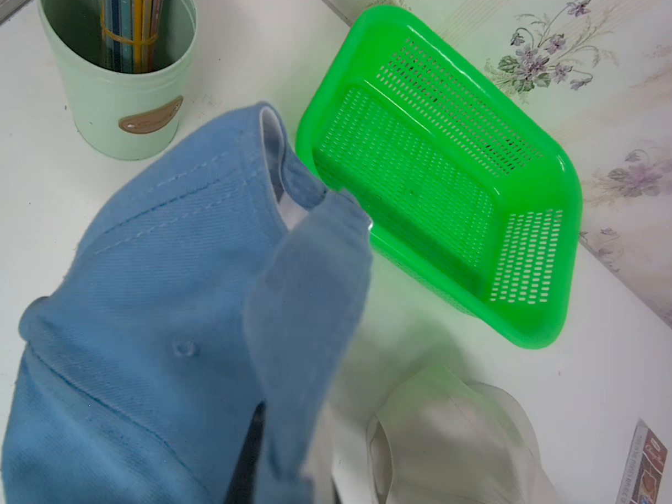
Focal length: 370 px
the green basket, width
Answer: 14.7 in
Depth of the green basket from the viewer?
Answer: 21.6 in
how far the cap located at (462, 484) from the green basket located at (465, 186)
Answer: 14.0 in
